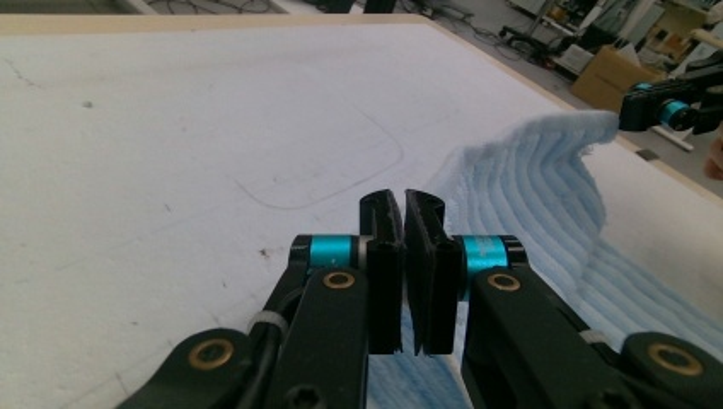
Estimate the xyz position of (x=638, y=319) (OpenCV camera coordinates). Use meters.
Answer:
(0.184, 0.076, 0.244)

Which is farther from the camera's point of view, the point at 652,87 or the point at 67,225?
the point at 652,87

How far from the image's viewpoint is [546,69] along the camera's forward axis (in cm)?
311.6

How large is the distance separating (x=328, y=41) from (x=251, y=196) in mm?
276

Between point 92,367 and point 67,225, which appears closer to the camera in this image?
point 92,367

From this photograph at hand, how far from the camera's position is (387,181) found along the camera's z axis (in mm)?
274

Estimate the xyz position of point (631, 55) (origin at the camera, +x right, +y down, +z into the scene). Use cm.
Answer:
(193.2, -107.0, 262.6)

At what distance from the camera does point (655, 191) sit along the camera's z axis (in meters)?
0.416

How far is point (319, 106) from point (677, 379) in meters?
0.301

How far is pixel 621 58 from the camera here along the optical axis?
253.3cm

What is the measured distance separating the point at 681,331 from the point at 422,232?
0.271 metres

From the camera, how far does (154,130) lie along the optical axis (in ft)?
0.775

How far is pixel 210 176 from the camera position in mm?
223

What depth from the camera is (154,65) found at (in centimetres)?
28.7

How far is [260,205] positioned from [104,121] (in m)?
0.113

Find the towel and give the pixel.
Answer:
[544,186]

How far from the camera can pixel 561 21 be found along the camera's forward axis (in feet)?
12.330

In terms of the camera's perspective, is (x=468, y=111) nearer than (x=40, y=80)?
No
